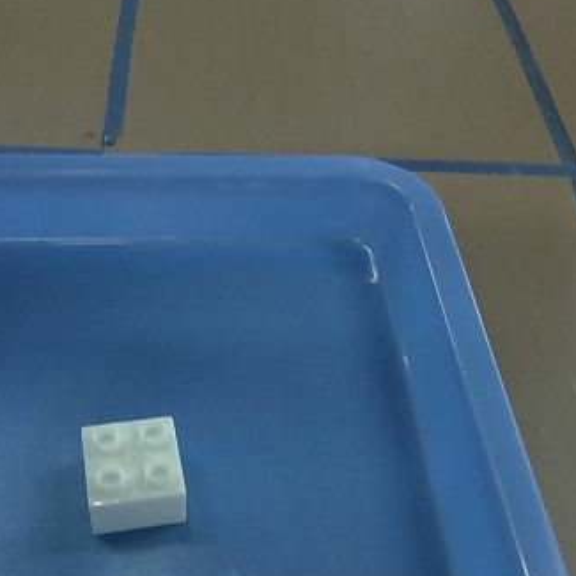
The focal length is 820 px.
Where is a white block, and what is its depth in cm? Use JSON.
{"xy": [133, 470], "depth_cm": 27.3}
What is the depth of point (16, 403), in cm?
31.3
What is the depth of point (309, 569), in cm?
27.6
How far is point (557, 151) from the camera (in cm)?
43.5
